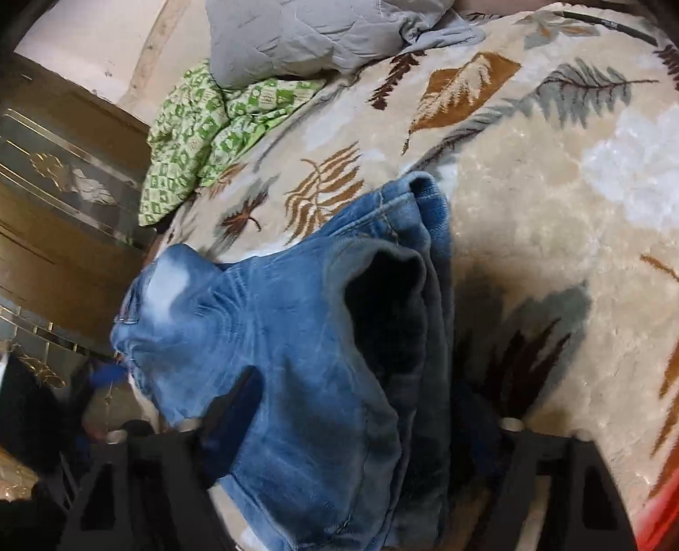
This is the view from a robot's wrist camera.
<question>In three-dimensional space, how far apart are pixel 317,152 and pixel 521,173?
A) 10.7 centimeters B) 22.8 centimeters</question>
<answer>B</answer>
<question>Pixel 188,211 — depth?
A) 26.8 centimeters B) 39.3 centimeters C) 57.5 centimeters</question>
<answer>C</answer>
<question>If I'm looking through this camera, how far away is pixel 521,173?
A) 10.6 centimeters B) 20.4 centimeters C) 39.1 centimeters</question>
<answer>A</answer>
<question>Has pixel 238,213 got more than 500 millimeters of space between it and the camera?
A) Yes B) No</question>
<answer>B</answer>
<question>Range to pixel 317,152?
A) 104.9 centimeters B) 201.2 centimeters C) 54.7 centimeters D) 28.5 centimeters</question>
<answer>D</answer>
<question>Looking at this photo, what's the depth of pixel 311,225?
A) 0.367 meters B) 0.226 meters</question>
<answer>B</answer>
